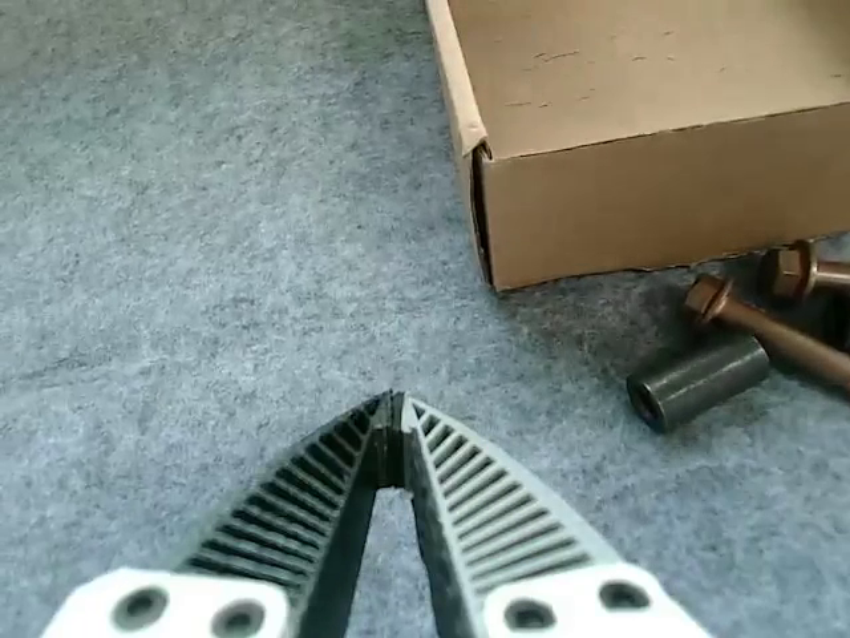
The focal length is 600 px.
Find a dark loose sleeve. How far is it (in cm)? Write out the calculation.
Position in the image: (699, 380)
Endpoints: (635, 408), (758, 342)
Size in pixels = √((758 − 635)² + (408 − 342)²) = 140 px
Actual size ≈ 3.6 cm
Depth = focal length × actual size / size in pixels = 600 × 3.6 / 140 = 15.4 cm
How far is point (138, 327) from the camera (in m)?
0.215
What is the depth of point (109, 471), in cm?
18.9
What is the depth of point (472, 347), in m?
0.190
